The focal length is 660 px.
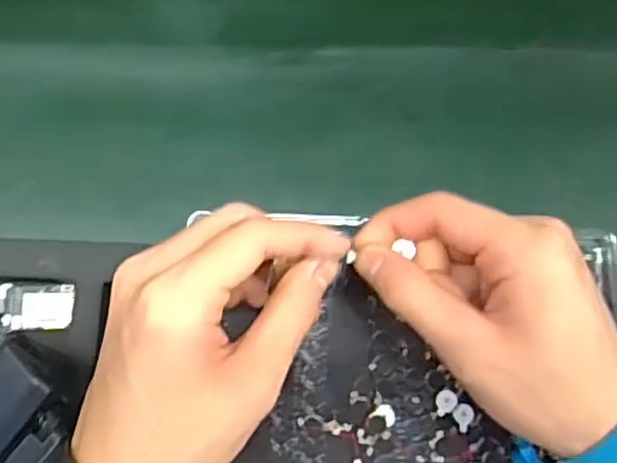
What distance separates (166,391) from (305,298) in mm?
67

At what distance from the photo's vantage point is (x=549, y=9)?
0.42 m

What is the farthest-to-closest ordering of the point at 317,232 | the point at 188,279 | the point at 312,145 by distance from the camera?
the point at 312,145 > the point at 317,232 > the point at 188,279

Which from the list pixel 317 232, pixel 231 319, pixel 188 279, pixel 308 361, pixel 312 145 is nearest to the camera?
pixel 188 279

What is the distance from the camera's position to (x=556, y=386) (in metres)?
0.27

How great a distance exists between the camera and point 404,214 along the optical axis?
0.963 ft

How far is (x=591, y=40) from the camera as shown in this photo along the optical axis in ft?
1.41

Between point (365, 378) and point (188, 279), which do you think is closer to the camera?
point (188, 279)

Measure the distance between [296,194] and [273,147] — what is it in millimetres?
32

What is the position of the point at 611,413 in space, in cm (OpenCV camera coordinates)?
(11.0, 6.5, 27.2)

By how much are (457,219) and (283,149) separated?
151mm

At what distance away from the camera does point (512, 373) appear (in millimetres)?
273

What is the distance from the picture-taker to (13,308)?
13.60 inches

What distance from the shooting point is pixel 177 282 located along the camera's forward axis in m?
0.24

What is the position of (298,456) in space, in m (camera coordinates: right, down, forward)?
(-0.007, 0.107, 0.340)

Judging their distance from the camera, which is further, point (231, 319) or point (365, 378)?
point (365, 378)

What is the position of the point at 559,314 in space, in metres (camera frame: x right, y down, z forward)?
(0.092, 0.029, 0.269)

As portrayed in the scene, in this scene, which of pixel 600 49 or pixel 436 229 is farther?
pixel 600 49

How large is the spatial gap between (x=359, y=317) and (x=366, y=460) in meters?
0.07

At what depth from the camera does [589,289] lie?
27.4 centimetres

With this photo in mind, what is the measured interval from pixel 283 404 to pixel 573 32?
0.954ft

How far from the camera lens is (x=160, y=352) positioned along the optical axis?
0.24 m
